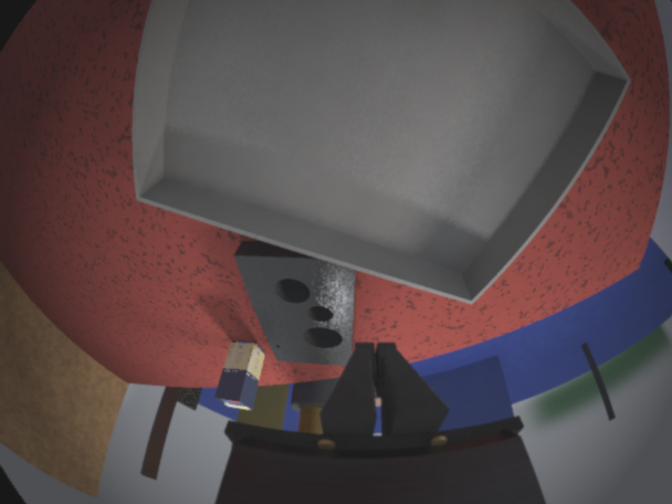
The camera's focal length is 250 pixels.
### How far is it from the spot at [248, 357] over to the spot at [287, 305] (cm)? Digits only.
12

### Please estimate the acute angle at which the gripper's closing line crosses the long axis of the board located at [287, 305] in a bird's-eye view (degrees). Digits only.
89

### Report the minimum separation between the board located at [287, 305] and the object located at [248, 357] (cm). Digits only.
3

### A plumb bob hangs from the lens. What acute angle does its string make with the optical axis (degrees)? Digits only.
40

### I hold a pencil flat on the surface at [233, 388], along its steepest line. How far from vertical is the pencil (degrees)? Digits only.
0

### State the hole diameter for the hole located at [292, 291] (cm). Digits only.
3

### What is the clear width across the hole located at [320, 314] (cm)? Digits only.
2

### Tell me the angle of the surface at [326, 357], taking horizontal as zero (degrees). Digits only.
0

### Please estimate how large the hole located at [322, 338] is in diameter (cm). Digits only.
4

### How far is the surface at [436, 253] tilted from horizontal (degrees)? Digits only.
0

